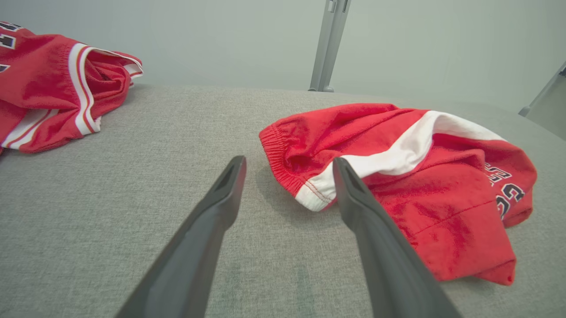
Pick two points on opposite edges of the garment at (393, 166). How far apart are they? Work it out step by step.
Actual size ~ 17.9 cm
Edge pixels: (297, 114), (505, 227)
Size in pixels = sqrt((505 - 297)**2 + (227 - 114)**2) = 237 px
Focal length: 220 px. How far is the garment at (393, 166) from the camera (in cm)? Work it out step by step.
Depth = focal length * actual size / size in pixels = 220 * 17.9 / 237 = 16.6 cm
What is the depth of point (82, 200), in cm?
17.5
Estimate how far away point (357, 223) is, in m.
0.079
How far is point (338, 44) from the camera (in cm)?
66.4
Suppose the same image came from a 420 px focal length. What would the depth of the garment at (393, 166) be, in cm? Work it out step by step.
Depth = focal length * actual size / size in pixels = 420 * 17.9 / 237 = 31.7 cm
